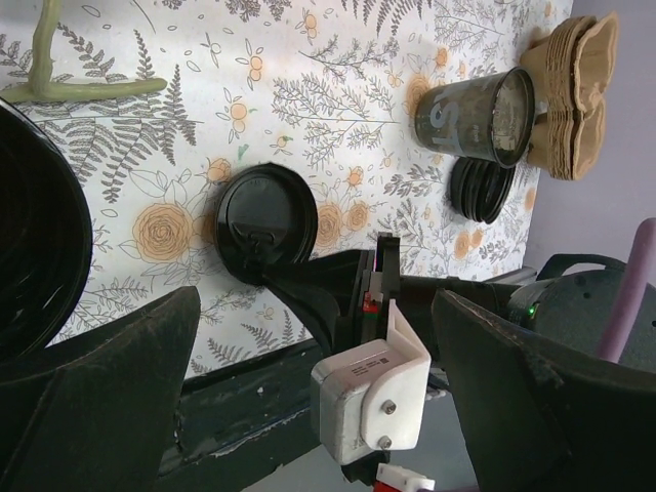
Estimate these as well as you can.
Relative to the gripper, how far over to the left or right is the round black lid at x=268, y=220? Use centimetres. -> left by 4.0
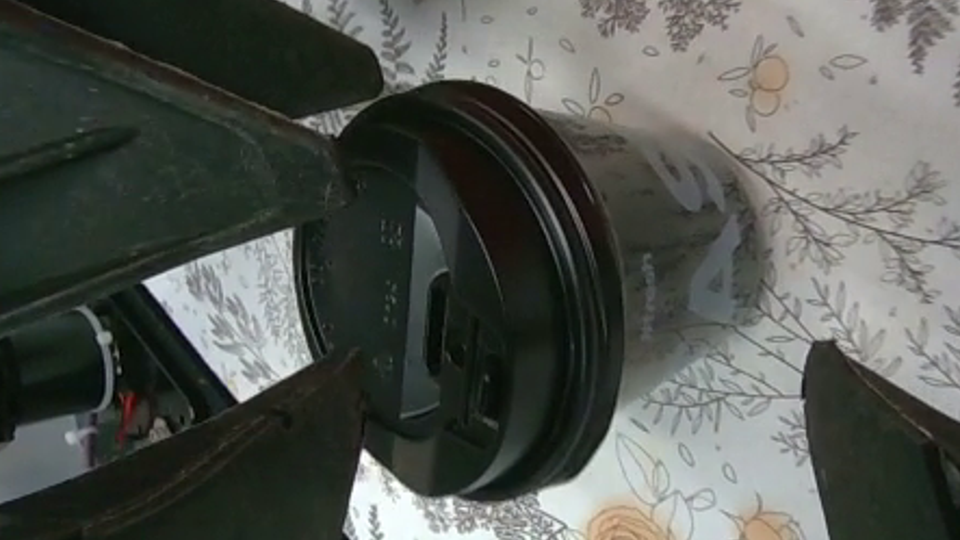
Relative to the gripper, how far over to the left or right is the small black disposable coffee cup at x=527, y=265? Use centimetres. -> left by 1.0
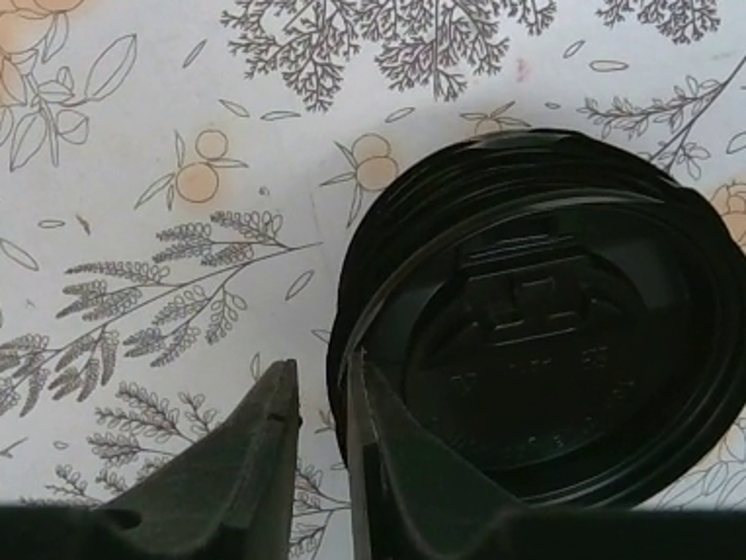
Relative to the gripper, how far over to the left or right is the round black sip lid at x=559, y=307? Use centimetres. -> right by 5.2
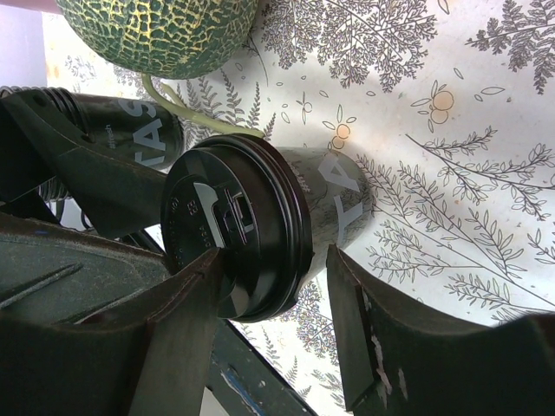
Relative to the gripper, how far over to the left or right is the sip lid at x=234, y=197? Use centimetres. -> left by 1.6
